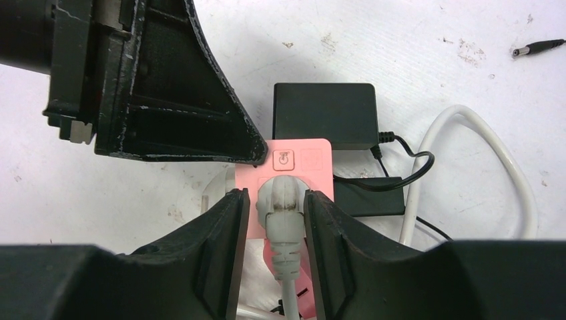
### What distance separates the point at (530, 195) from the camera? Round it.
approximately 21 cm

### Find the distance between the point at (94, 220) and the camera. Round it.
approximately 28 cm

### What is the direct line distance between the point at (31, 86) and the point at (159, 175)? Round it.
approximately 21 cm

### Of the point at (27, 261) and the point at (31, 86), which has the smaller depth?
the point at (27, 261)

